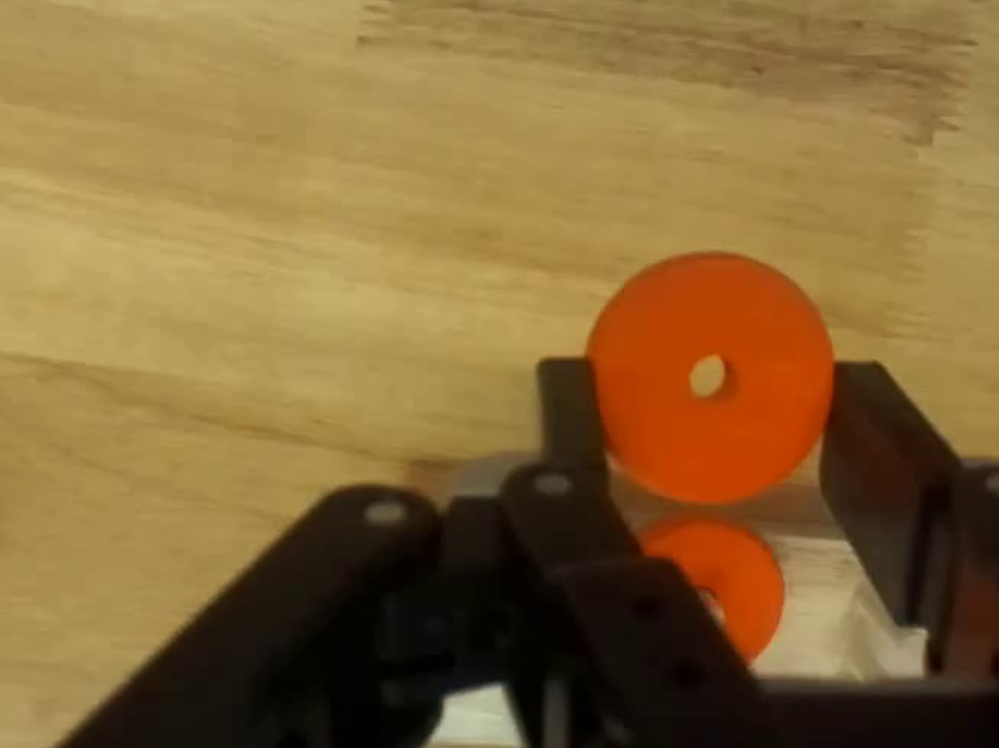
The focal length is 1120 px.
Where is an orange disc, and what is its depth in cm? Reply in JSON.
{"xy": [709, 442], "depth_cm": 16.2}
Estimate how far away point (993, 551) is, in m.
0.109
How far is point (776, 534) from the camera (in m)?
0.259
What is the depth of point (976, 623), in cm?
10.6
